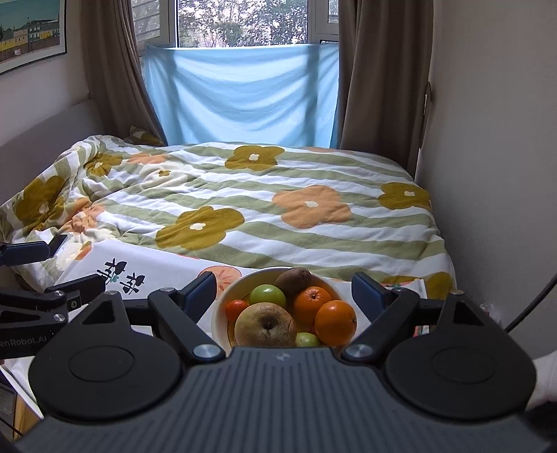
<question>Which one is more distant from the lens: the spot at pixel (327, 32) or the spot at pixel (81, 226)? Answer in a sentence.</question>
<answer>Seen from the camera, of the spot at pixel (327, 32) and the spot at pixel (81, 226) the further one is the spot at pixel (327, 32).</answer>
<question>distance the spot at pixel (86, 223) and the spot at pixel (81, 226)
Answer in a sentence.</question>
<answer>Taking depth into account, the spot at pixel (86, 223) and the spot at pixel (81, 226) are 2.7 cm apart.</answer>
<question>Could you work out the distance between the spot at pixel (245, 167) and the spot at pixel (327, 32)? Answer in a sentence.</question>
<answer>Taking depth into account, the spot at pixel (245, 167) and the spot at pixel (327, 32) are 96.8 cm apart.</answer>
<question>Next: the spot at pixel (258, 301) or the spot at pixel (350, 317), which is closer to the camera? Answer in a sentence.</question>
<answer>Of the spot at pixel (350, 317) and the spot at pixel (258, 301), the one nearer the lens is the spot at pixel (350, 317).</answer>
